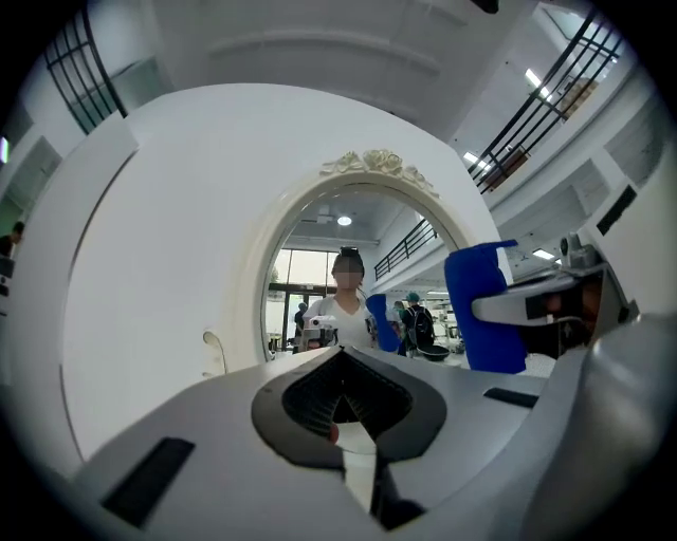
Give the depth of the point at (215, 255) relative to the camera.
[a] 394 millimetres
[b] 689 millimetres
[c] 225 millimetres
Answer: [c] 225 millimetres
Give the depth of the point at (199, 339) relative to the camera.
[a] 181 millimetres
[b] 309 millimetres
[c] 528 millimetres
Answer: [a] 181 millimetres
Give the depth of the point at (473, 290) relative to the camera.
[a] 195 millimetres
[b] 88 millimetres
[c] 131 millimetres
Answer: [c] 131 millimetres
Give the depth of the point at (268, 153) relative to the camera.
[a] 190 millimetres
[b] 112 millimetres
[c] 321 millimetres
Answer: [c] 321 millimetres
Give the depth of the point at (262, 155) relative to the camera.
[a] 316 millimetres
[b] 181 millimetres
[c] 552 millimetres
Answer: [a] 316 millimetres
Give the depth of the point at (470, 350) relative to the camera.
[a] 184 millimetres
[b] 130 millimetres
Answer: [b] 130 millimetres
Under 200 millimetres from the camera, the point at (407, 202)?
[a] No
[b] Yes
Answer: [a] No
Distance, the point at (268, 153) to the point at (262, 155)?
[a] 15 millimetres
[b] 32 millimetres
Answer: [a] 15 millimetres
